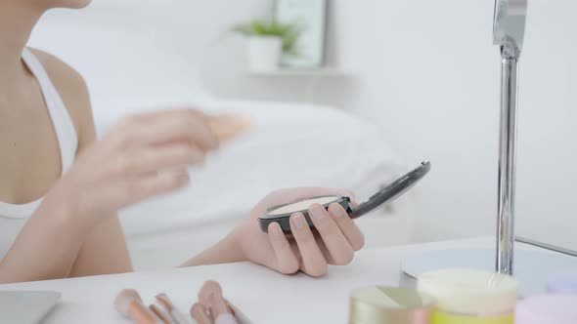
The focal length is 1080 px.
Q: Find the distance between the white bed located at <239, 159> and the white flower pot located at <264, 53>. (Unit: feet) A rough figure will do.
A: Roughly 5 feet.
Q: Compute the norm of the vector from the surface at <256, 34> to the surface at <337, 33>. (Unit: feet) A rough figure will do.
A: Roughly 1 foot in a straight line.
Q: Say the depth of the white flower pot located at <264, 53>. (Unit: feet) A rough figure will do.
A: The camera is 13 feet from the white flower pot located at <264, 53>.
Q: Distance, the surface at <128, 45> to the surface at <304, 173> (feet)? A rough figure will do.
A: Around 3 feet, point to point.
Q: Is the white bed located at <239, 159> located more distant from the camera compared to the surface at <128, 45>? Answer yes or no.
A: No.
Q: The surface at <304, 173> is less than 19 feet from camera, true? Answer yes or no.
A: Yes.
